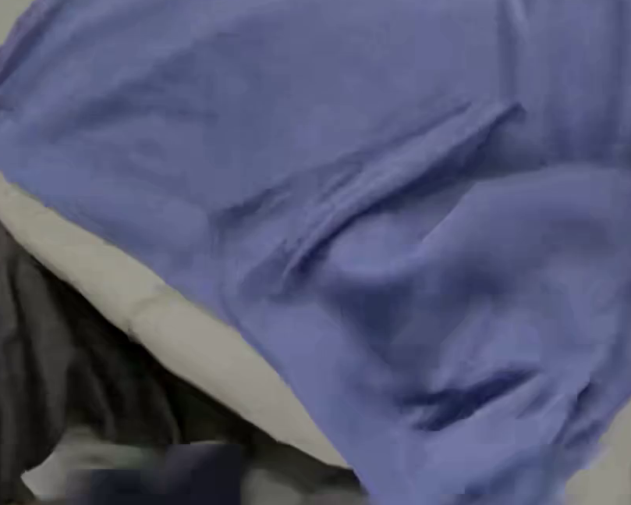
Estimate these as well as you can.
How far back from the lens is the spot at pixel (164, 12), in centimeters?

Approximately 28 cm.

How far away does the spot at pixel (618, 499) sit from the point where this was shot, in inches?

Roughly 5 in.

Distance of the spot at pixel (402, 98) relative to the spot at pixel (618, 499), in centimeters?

That's roughly 21 cm.

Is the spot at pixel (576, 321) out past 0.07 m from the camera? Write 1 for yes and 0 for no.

1

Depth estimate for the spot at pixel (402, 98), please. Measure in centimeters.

I'd say 20 cm.

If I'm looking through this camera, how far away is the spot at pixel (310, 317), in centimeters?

Roughly 19 cm from the viewpoint.

